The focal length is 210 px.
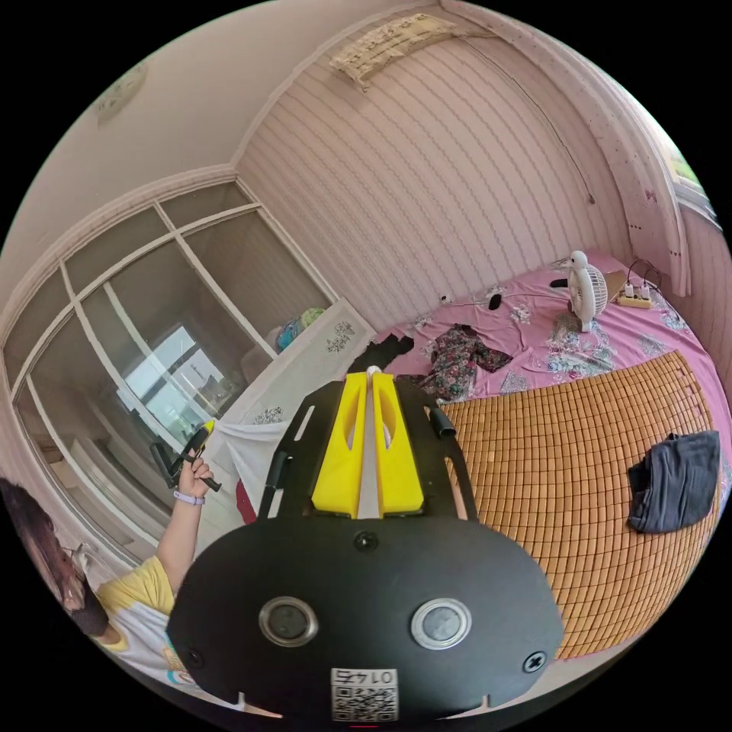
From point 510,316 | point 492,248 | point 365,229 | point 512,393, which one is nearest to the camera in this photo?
point 512,393

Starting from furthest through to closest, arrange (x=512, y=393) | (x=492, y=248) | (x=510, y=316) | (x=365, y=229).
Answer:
(x=365, y=229) > (x=492, y=248) > (x=510, y=316) > (x=512, y=393)

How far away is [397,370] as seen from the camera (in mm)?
1416

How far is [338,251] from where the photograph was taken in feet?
5.651

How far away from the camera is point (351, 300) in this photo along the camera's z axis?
206.6 centimetres

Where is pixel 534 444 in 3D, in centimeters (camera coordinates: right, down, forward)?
(53.9, 22.8, 53.0)

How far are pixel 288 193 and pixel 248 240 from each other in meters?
0.559

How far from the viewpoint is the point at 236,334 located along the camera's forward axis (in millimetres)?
1409

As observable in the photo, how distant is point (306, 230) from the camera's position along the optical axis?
1662mm

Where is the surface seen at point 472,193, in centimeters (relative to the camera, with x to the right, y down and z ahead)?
(71.0, -120.0, 100.8)

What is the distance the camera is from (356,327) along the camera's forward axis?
2053 millimetres

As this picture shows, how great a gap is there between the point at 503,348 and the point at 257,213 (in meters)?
2.392

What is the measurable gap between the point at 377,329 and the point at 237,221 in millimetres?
1780

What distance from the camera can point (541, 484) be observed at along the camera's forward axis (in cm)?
43.2

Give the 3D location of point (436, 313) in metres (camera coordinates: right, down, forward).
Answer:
(0.578, -0.488, 1.649)

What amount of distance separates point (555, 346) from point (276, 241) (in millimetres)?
2317

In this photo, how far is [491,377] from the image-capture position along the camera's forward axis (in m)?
0.859

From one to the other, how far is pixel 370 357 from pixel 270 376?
773 millimetres

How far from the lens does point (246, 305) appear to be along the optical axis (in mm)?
1512

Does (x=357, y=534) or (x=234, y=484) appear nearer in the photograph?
(x=357, y=534)

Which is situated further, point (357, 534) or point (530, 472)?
point (530, 472)

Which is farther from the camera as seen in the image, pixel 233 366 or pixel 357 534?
pixel 233 366

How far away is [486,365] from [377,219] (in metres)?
1.345
